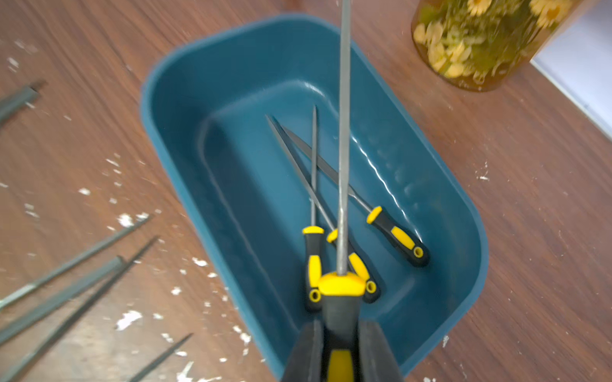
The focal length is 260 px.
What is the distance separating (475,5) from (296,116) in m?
0.204

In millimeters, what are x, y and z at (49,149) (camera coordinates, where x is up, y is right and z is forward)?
(33, -214, 235)

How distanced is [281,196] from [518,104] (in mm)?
339

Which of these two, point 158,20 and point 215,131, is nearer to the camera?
point 215,131

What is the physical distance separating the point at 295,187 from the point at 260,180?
3.3cm

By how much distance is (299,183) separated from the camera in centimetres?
24.6

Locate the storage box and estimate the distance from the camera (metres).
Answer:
(172, 91), 0.204 metres

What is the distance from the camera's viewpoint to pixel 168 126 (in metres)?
0.209

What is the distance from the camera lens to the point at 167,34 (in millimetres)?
293

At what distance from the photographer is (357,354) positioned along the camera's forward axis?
84 millimetres

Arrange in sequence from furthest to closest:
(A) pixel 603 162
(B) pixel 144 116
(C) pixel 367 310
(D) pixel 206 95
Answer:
1. (A) pixel 603 162
2. (D) pixel 206 95
3. (C) pixel 367 310
4. (B) pixel 144 116

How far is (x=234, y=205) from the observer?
23.3 cm

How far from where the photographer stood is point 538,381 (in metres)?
0.214

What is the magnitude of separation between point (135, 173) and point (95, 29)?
0.164 m

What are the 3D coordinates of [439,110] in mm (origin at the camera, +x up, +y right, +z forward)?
(91, 164, 305)

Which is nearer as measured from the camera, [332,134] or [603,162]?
[332,134]

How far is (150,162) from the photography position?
0.789ft

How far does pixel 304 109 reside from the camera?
272 millimetres
